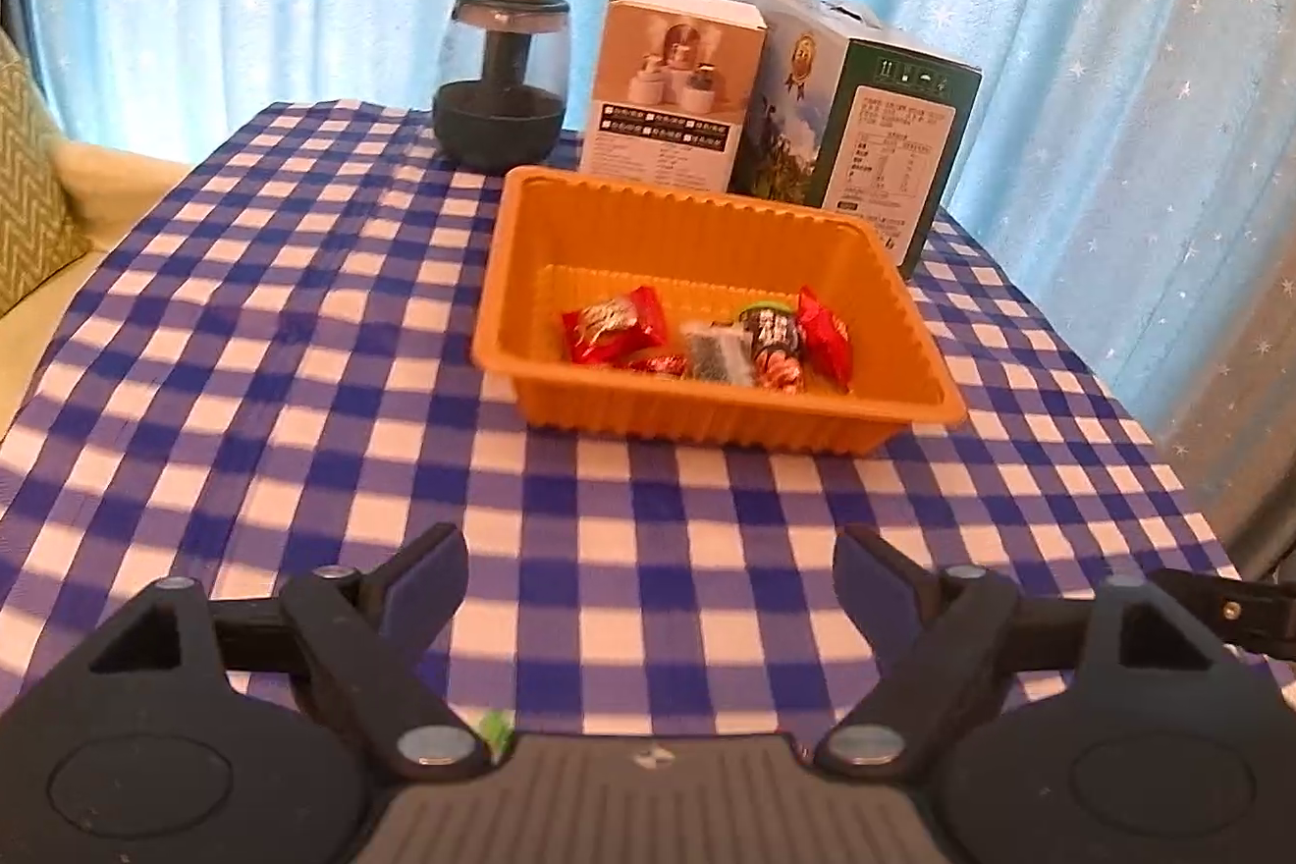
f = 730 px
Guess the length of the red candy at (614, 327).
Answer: 63 mm
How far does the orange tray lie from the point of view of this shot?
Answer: 520 mm
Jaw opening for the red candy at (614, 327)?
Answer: 37 mm
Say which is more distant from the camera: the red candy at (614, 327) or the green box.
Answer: The green box
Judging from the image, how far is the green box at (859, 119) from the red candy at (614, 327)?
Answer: 265 mm
